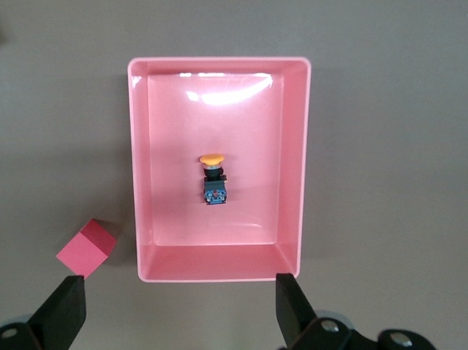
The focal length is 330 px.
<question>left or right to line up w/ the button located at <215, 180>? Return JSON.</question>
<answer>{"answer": "right"}</answer>
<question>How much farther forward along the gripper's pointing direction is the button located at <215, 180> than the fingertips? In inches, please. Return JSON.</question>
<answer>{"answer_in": 14.0}</answer>
